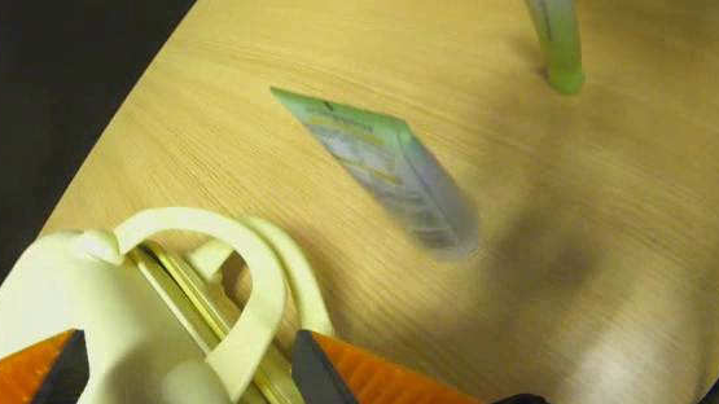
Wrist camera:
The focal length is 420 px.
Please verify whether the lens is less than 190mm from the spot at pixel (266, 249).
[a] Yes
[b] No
b
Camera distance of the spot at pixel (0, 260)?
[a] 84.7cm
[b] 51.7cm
b
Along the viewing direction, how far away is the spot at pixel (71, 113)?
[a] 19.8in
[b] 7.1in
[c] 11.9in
a
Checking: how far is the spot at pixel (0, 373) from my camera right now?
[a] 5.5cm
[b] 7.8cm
b
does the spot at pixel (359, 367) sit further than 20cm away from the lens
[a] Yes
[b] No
b
